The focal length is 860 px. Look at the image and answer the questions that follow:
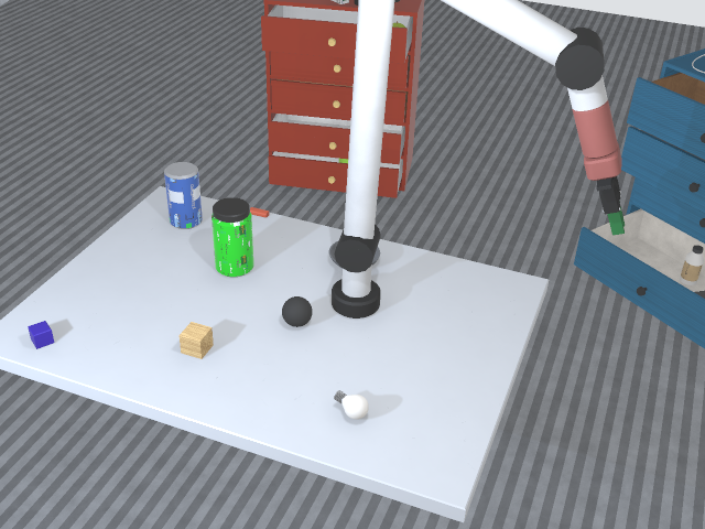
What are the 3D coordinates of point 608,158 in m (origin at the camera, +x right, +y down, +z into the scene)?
(0.376, -0.156, 1.264)

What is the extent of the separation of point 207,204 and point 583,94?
0.874 m

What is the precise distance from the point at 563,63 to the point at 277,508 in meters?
1.373

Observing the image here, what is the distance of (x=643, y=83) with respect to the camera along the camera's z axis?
2.432m

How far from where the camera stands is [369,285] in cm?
151.0

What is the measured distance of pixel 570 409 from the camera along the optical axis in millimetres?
2446

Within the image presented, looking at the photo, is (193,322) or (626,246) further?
(626,246)

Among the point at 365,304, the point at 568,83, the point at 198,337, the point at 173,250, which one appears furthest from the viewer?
the point at 173,250

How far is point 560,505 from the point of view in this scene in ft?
7.102

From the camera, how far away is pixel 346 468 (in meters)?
1.232

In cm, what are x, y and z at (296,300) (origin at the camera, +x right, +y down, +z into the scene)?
(-9.5, 6.1, 146.6)

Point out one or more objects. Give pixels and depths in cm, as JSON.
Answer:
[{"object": "can", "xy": [183, 195], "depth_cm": 168.5}, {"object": "jar", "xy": [232, 237], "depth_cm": 154.7}, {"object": "ball", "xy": [296, 311], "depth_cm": 145.6}, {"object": "bulb", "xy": [353, 405], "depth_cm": 129.1}]

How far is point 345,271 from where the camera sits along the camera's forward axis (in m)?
1.486

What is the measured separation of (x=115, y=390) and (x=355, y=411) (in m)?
0.382

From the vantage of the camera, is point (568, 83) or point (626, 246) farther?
point (626, 246)

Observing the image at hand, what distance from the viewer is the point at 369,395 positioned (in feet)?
4.452

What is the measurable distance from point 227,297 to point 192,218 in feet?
0.800

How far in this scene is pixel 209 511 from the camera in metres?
2.117
